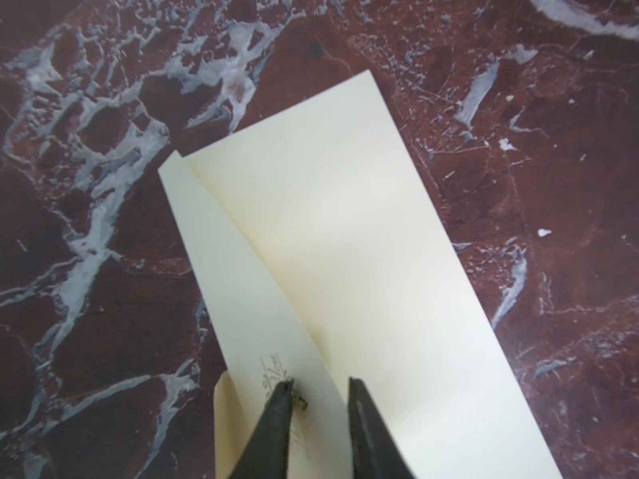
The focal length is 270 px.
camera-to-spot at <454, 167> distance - 125 mm.
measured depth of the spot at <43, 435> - 121 mm.
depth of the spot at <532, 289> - 119 mm.
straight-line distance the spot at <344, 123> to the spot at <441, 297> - 87 mm.
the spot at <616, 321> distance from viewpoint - 117 mm.
